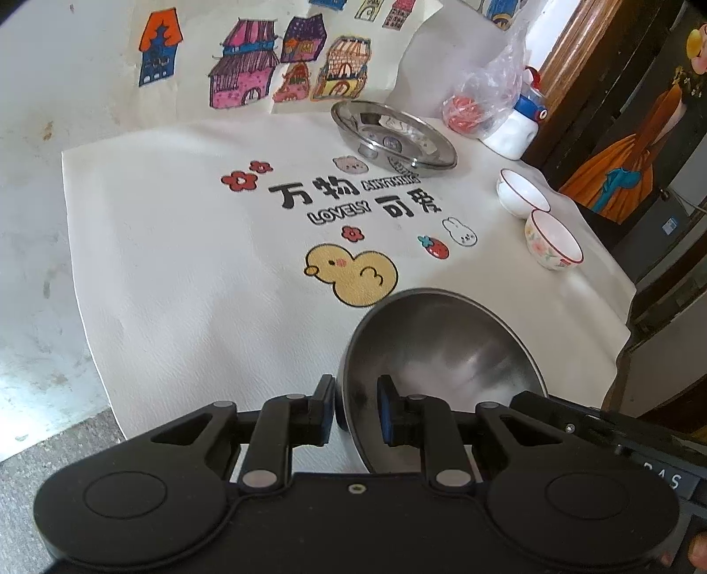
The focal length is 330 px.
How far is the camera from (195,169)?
0.249 m

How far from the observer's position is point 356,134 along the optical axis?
318mm

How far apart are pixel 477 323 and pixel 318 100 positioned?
1.182ft

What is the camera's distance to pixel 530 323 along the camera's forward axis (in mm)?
287

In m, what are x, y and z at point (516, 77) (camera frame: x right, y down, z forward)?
(0.285, -0.404, 0.432)

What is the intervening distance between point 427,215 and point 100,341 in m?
0.304

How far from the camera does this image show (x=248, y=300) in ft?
0.649

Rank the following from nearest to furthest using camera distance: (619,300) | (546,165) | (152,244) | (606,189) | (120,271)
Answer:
(120,271) < (152,244) < (619,300) < (546,165) < (606,189)

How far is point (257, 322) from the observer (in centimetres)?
19.1

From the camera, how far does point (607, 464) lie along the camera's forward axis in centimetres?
5.1

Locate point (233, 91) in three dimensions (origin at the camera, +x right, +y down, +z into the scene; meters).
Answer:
(-0.139, -0.242, 0.299)

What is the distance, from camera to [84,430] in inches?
21.85

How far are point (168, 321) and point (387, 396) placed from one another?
13.5 centimetres

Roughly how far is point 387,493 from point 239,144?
1.089ft

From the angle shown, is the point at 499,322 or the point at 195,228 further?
the point at 195,228

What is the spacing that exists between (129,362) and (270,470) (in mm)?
137

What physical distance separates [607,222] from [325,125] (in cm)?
131.4

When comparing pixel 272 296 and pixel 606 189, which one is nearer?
pixel 272 296

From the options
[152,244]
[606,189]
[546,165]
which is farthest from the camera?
[606,189]

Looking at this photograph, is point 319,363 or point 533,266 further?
point 533,266

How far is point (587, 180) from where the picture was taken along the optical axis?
0.841 meters

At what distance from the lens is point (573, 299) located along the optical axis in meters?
0.345

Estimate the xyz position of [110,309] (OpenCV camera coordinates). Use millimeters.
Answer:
(-147, 3, 159)
